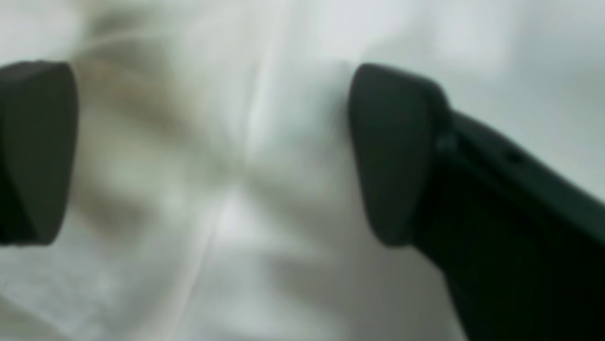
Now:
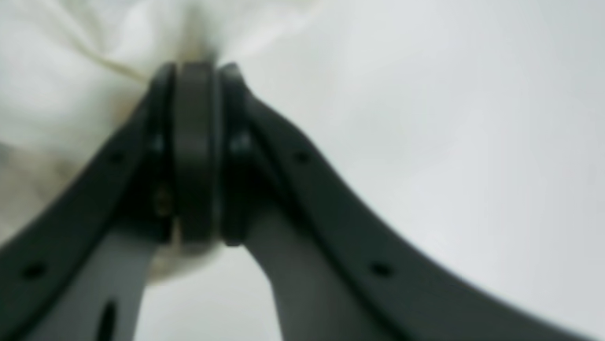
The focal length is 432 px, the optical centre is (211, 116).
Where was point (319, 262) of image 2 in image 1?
on the gripper
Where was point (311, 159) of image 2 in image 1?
on the gripper
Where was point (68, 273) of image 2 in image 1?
on the gripper
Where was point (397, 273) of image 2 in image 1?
on the gripper
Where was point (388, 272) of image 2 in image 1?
on the gripper
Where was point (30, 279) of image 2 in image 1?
on the gripper
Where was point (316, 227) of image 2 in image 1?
on the gripper
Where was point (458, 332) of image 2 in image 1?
on the gripper
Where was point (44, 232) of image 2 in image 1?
on the gripper
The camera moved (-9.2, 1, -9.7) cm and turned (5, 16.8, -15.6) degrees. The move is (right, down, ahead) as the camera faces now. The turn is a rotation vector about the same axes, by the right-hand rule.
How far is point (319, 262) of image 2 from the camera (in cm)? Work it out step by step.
Same point in image 1: it moves with the camera, so can't triangulate
Estimated depth ≈ 6.4 cm
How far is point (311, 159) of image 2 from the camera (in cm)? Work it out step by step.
Same point in image 1: it moves with the camera, so can't triangulate
Estimated depth ≈ 8.4 cm
